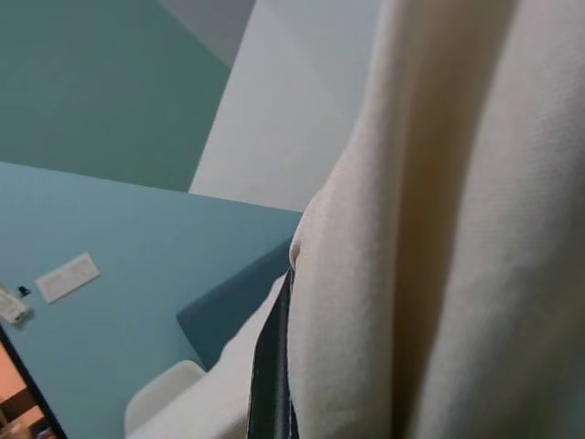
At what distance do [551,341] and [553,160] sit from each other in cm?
2.8

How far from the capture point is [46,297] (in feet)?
3.466

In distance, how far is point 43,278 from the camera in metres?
1.080

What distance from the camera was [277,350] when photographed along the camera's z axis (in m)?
0.072

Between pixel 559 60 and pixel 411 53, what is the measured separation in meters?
0.020

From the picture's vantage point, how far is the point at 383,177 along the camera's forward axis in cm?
5.8

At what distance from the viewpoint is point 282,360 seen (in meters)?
0.071

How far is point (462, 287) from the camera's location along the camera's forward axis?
0.055m

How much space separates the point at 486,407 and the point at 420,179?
0.038 metres

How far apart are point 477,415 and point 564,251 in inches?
1.12

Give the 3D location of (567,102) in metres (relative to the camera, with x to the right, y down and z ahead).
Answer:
(0.036, -0.015, 0.049)

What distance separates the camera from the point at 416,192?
0.061 metres

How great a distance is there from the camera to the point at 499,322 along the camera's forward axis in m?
0.054

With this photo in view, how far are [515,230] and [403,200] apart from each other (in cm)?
1.7

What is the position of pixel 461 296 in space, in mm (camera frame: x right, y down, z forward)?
(25, 12, 55)

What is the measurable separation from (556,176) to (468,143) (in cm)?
1.3

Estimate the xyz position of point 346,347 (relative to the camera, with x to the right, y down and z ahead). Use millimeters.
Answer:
(8, 20, 58)

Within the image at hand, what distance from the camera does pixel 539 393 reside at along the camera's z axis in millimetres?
60
